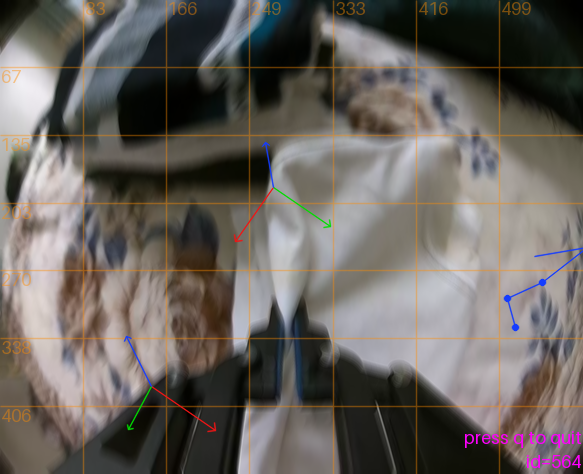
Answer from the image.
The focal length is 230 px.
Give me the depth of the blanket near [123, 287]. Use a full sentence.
The distance from the camera to the blanket near [123, 287] is 0.196 m.
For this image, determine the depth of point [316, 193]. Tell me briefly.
The distance from the camera to point [316, 193] is 0.134 m.
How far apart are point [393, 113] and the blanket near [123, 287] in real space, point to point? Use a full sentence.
Point [393, 113] and the blanket near [123, 287] sit about 0.334 m from each other.
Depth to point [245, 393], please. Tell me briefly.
Point [245, 393] appears at a camera distance of 0.061 m.
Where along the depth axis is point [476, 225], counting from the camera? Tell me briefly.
Point [476, 225] sits 0.145 m from the camera.
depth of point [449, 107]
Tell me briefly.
The depth at point [449, 107] is 0.188 m.
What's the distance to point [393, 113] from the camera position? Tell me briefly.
The depth of point [393, 113] is 0.193 m.
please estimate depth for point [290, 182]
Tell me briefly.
The z-distance from the camera to point [290, 182] is 0.130 m.
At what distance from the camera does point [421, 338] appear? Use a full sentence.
The distance between the camera and point [421, 338] comes out to 0.134 m.
